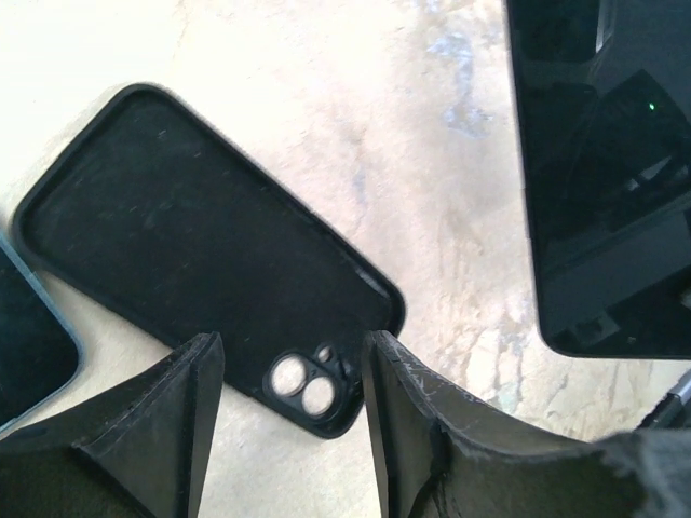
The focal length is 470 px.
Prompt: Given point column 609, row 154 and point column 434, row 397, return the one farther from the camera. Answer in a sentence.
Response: Point column 609, row 154 is further away.

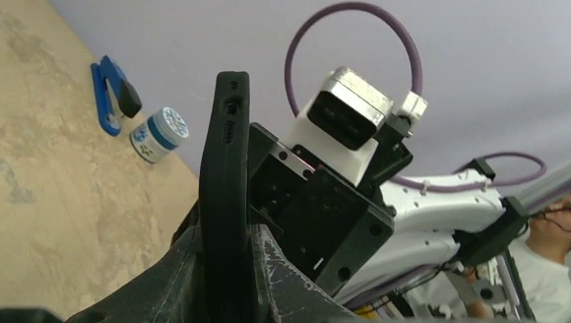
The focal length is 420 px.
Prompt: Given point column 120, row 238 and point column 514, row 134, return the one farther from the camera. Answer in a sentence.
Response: Point column 514, row 134 is further away.

